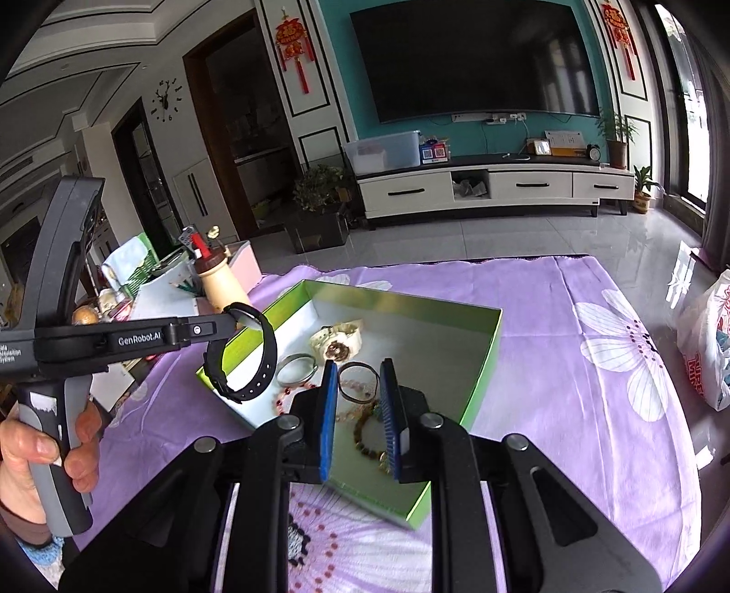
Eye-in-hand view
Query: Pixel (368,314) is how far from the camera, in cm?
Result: Roughly 36.3 centimetres from the viewpoint.
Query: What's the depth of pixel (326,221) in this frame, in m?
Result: Maybe 1.757 metres.
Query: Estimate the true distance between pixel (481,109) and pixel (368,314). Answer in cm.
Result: Just about 187.4 centimetres.
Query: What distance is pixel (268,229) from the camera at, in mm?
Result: About 2680 millimetres from the camera.
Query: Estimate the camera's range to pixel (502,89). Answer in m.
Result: Pixel (502,89) sits about 1.327 metres away.
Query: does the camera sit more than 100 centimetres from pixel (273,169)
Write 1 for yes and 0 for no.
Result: 1
